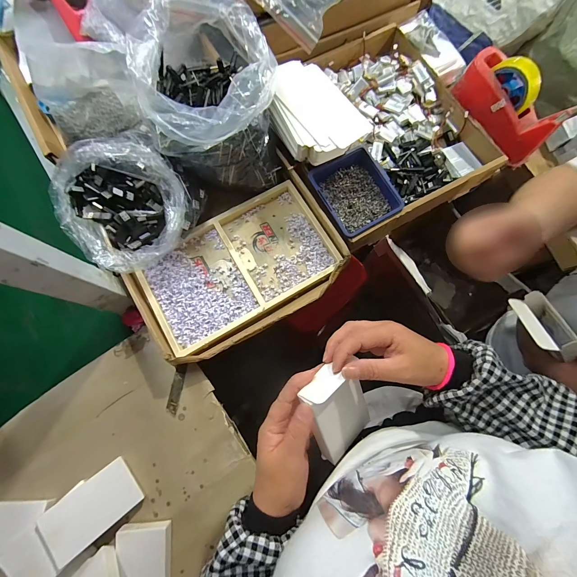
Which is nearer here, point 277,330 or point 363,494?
point 363,494

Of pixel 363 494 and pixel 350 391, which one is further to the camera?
pixel 350 391

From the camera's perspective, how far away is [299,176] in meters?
0.504

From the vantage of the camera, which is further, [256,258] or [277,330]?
[277,330]

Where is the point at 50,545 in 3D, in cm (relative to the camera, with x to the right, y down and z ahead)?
(-32.0, 34.5, 37.5)

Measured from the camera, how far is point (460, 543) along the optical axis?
16.2 centimetres

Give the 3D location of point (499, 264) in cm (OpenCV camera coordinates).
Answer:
(20.9, -2.3, 27.7)

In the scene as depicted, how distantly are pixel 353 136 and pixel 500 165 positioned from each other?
0.308 meters

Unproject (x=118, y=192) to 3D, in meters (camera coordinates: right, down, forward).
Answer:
(-0.286, -0.161, 0.469)

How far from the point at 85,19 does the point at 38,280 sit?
23.28 inches

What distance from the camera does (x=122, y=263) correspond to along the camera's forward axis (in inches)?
17.21

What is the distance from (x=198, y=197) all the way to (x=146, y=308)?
0.670 feet

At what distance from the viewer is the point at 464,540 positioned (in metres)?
0.162

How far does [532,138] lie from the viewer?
500 mm

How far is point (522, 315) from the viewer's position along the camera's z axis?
0.333 m

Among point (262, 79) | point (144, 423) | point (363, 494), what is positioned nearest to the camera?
point (363, 494)

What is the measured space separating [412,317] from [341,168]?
0.739 m

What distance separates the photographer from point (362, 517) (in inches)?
7.71

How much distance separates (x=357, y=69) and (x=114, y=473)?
0.854m

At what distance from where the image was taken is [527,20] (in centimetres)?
96.9

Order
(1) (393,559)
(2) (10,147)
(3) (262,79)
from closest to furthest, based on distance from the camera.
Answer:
1. (1) (393,559)
2. (3) (262,79)
3. (2) (10,147)

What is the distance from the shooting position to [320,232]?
1.670 ft

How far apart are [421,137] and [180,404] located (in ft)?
2.214
